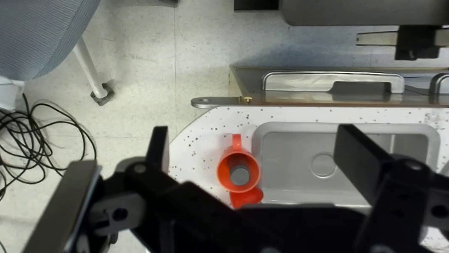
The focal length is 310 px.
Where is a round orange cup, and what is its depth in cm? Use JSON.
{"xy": [236, 155], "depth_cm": 42.5}
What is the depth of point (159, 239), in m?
0.099
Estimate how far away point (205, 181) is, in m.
0.476
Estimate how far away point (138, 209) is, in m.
0.114
